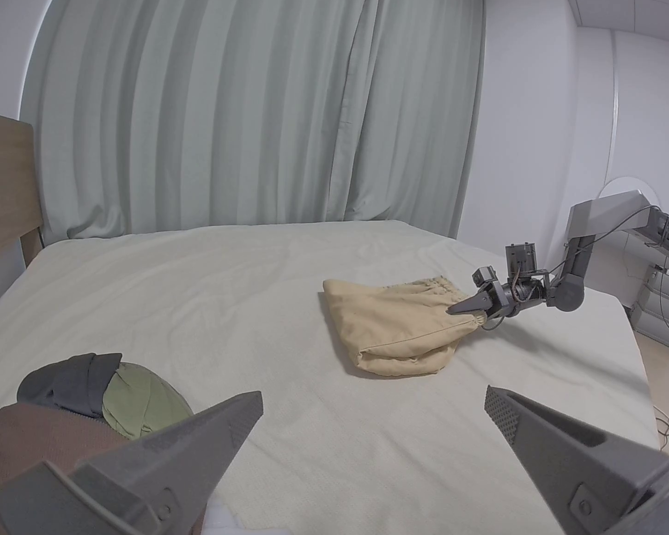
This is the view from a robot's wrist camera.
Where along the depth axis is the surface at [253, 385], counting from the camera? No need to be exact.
27 cm
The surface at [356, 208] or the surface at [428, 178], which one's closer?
The surface at [356, 208]
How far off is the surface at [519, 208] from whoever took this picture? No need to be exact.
169 cm
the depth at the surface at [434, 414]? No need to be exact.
24 cm
